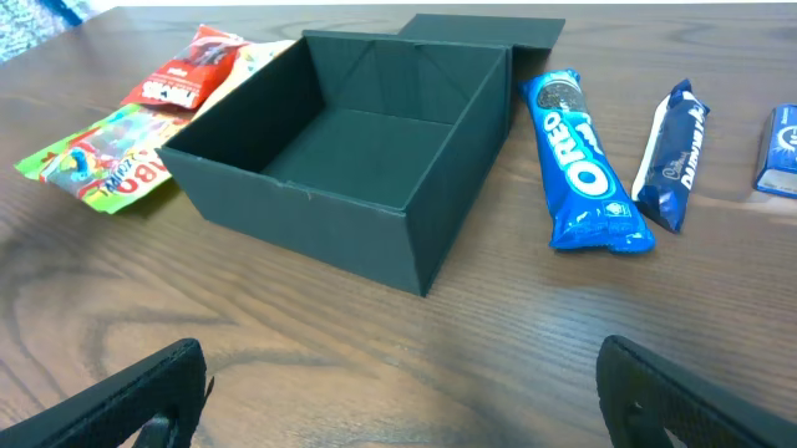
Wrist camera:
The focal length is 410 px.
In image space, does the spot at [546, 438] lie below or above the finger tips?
below
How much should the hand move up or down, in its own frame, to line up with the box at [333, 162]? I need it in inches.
1.2 down
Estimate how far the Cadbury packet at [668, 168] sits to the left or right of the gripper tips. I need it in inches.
7.1 to the right
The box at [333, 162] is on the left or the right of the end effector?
left
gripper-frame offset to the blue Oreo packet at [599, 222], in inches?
4.8 to the right / 1.1 down / 5.8 forward
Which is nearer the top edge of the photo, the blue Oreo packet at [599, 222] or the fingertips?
the blue Oreo packet at [599, 222]
